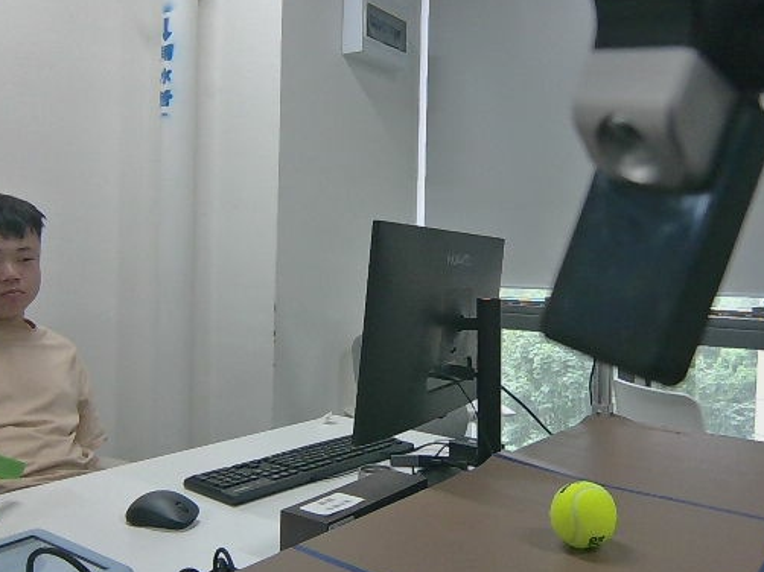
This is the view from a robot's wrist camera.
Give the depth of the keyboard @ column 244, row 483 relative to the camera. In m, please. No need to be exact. 1.16 m.
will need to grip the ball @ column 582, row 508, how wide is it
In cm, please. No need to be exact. 7 cm.
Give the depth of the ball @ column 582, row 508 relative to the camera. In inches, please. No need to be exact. 28 in.
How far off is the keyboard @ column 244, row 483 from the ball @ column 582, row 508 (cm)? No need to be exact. 65 cm.
